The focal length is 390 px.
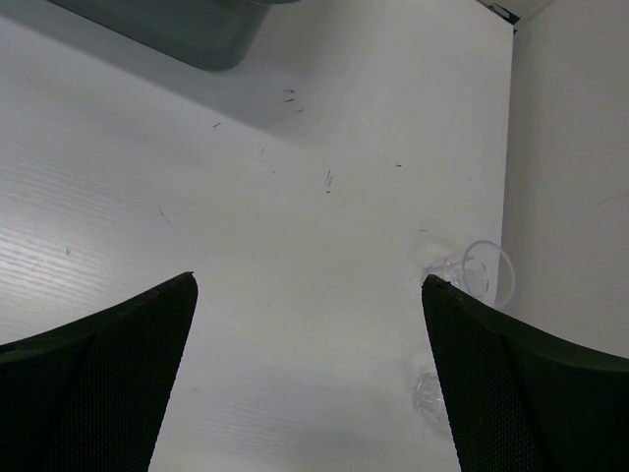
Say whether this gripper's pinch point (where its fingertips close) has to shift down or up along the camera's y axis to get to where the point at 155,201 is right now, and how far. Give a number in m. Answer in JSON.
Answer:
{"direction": "up", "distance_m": 0.045}

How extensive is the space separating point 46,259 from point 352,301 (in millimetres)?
246

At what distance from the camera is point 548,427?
6.6 cm

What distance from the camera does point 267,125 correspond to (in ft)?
1.206

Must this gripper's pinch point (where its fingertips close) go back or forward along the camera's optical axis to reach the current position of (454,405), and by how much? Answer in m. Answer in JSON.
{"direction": "back", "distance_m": 0.037}

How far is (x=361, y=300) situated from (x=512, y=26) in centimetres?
49.3

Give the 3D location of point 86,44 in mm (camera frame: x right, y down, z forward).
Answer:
(-196, -157, 317)

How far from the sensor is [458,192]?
0.447 m

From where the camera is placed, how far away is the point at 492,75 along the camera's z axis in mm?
522

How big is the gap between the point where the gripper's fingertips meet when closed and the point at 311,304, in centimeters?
20.0

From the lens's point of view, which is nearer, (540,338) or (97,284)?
(540,338)

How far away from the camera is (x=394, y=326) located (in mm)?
373

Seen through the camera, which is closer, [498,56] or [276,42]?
[276,42]

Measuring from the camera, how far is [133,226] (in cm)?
30.0

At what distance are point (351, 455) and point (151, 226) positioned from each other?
254 millimetres

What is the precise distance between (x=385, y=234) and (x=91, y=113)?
0.281 m

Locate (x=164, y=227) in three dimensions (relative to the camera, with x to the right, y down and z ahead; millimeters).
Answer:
(-128, -5, 309)

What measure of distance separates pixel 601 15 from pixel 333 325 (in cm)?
48.5

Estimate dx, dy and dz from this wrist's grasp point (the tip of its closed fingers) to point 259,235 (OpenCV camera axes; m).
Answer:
(-0.050, -0.017, 0.191)

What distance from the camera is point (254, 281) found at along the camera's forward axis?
329mm

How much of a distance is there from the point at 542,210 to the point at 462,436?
41.7cm

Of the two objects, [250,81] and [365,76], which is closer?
[250,81]

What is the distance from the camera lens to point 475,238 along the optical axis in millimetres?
441

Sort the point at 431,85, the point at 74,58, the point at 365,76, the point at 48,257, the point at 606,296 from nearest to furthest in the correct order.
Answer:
the point at 48,257, the point at 74,58, the point at 606,296, the point at 365,76, the point at 431,85

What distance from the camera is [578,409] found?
0.058m

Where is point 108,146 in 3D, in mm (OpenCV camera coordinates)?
(-172, -70, 306)

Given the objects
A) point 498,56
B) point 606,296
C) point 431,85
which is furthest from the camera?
point 498,56
